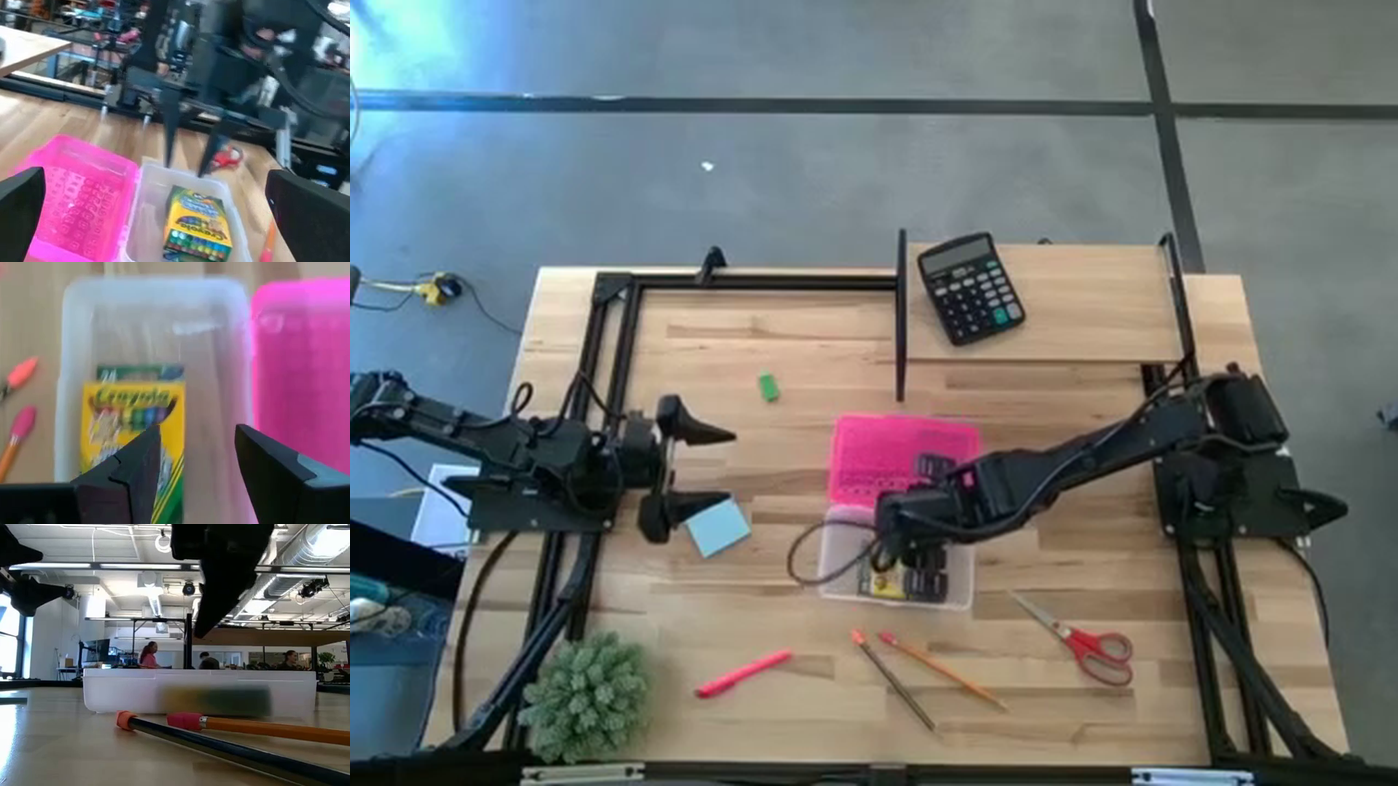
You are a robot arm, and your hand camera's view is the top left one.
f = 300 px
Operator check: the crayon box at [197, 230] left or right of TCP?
right
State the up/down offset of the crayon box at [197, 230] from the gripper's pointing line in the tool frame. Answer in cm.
down: 16.4
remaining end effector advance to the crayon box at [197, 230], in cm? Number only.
18.2
